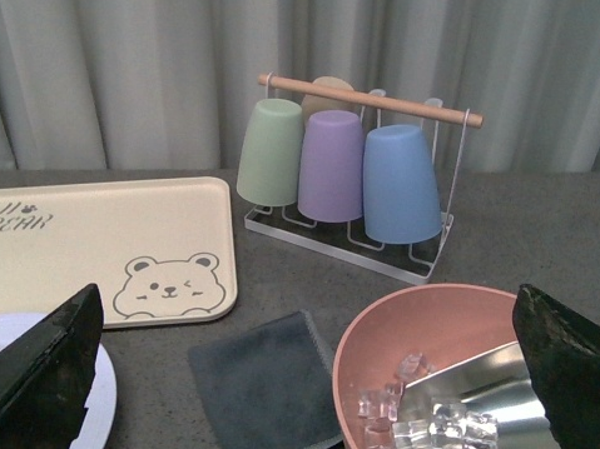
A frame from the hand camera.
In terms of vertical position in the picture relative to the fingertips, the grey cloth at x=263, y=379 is further down.
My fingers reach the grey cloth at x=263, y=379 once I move 0 cm to the left, 29 cm down and 21 cm forward.
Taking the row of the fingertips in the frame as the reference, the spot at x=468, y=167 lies above it.
